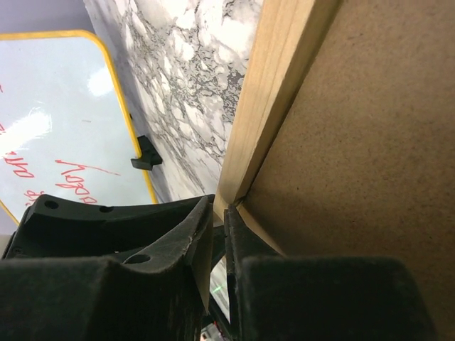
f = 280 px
Question: Could you tell me how far to the left or right the board at column 68, row 141 is from the fingers? Use a full sentence.
Answer: Lining my fingers up with the board at column 68, row 141 takes a sideways move of 8.3 inches left.

Question: After going 3.1 inches forward, am I still short of the board at column 68, row 141?
Answer: yes

